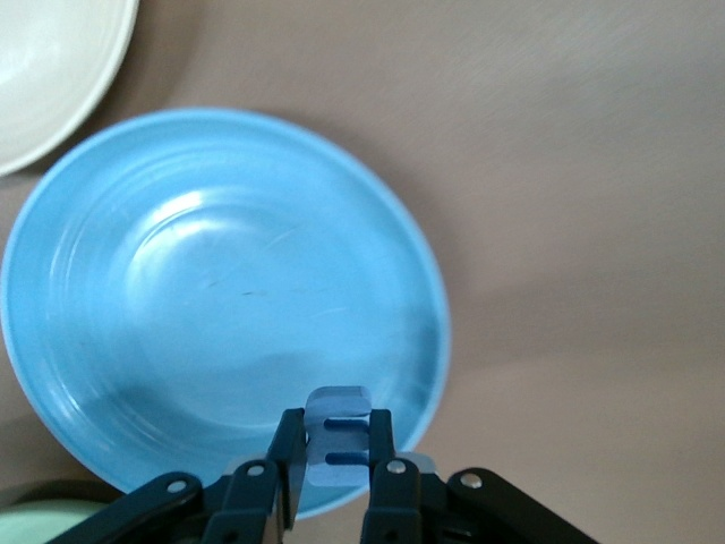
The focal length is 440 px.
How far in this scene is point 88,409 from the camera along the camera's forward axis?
0.22m

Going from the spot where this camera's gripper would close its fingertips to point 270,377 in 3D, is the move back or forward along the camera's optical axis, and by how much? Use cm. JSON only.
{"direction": "forward", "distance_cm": 5.8}

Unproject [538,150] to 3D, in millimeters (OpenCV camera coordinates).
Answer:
(77, -55, 193)

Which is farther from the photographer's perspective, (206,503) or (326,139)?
(326,139)

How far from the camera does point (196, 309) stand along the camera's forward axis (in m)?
0.21

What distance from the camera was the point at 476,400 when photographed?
9.04 inches

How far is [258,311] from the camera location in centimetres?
21.4

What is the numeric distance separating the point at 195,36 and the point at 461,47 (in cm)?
11.3

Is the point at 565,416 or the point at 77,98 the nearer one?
the point at 77,98

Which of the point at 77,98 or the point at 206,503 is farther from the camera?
the point at 77,98

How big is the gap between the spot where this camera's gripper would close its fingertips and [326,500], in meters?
0.08

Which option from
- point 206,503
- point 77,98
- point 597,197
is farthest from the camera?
point 597,197

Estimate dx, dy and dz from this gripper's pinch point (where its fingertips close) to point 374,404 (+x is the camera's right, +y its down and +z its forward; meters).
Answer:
(0.016, 0.005, 0.055)

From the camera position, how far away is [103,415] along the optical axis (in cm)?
22.1

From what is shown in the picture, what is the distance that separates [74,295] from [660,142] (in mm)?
279

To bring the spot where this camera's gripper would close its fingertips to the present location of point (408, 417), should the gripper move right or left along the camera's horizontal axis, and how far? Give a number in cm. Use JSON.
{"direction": "right", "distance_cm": 3.1}

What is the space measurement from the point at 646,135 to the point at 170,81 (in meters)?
0.21

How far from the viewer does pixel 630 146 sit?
19.1 centimetres

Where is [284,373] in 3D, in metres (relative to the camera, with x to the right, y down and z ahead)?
(-0.040, 0.050, 0.221)

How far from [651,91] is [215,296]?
216 mm

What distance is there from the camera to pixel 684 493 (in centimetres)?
24.3

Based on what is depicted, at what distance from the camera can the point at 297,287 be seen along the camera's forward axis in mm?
210

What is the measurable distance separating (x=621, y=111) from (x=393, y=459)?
17.3 cm

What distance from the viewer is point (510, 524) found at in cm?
9.3

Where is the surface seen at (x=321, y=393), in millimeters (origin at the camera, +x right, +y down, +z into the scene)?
(-15, 42, 152)

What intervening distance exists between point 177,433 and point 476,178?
0.653 ft

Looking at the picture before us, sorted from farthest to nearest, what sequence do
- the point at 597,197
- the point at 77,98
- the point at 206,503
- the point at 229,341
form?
the point at 229,341 > the point at 597,197 > the point at 77,98 > the point at 206,503
